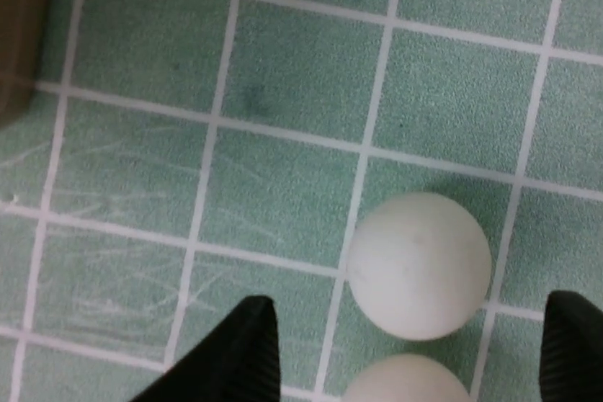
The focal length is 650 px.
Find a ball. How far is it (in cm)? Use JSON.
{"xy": [418, 263], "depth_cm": 16.7}
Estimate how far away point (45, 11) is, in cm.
20.2
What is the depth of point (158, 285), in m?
0.208
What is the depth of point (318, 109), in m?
0.202
